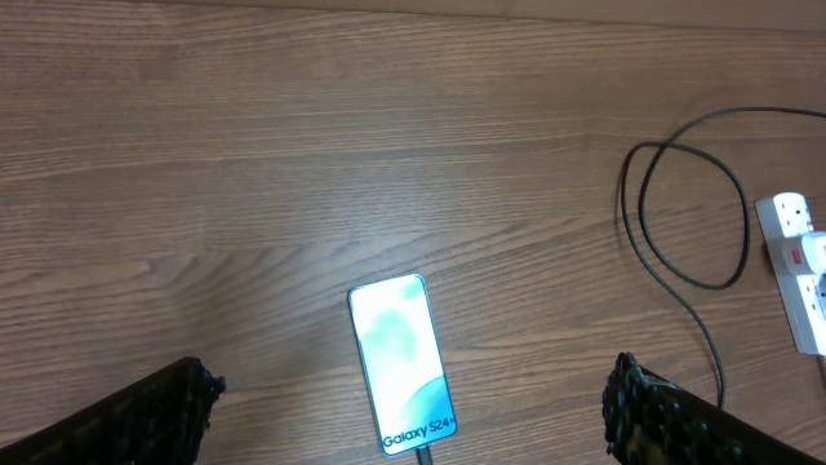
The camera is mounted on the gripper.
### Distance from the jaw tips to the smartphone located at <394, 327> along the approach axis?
25.2 centimetres

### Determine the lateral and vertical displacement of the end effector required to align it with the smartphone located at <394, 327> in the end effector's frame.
Left by 1.8 centimetres, down by 18.7 centimetres

